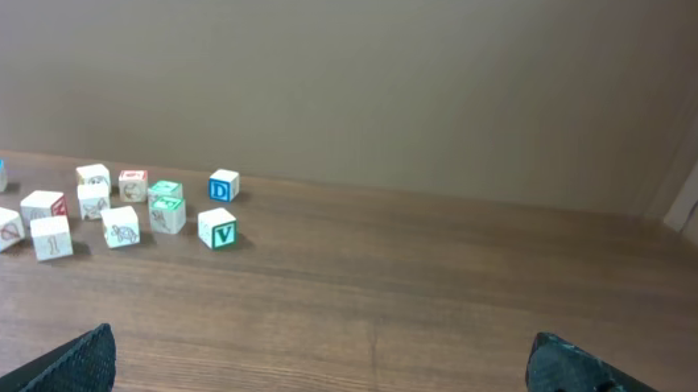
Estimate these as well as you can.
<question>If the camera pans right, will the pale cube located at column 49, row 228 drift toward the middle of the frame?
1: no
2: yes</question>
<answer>1: no</answer>
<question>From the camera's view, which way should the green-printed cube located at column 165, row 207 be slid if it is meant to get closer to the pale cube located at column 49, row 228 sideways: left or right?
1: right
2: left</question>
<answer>2: left</answer>
